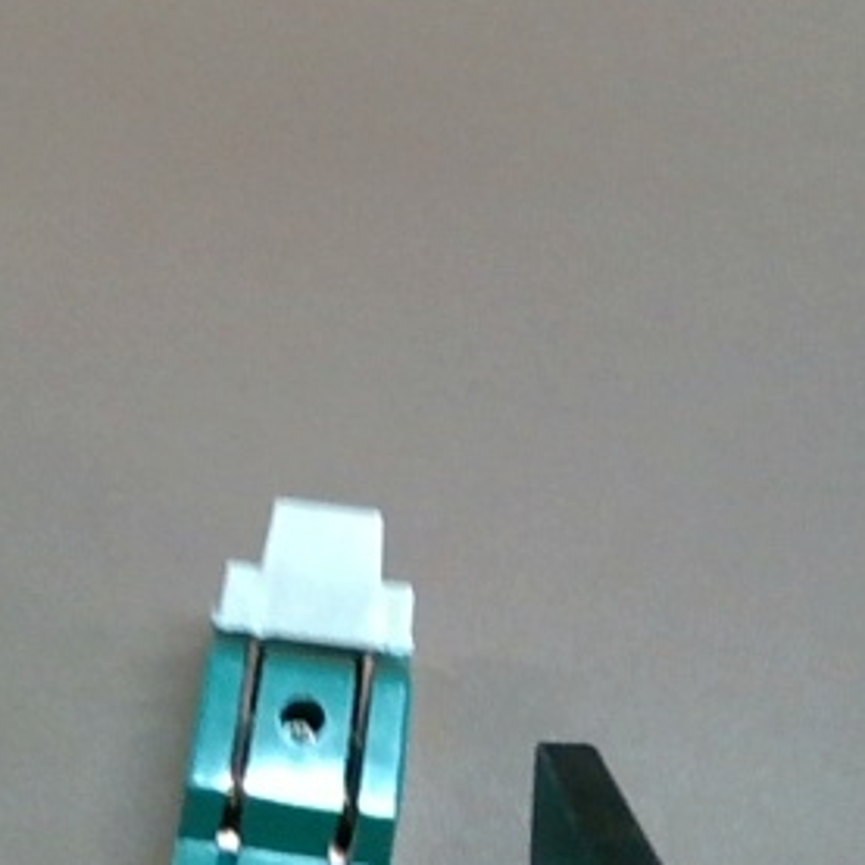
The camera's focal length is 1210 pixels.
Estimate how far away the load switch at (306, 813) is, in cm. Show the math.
True size ≈ 4.0 cm
Edge pixels: (184, 799), (395, 824)
Apparent size = sqrt((395 - 184)^2 + (824 - 799)^2) = 212 px
Distance from the camera = focal length * true size / apparent size = 1210 * 4.0 / 212 = 22.8 cm
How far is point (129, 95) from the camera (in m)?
0.371
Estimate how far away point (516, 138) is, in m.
0.367
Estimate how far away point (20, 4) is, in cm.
38.9
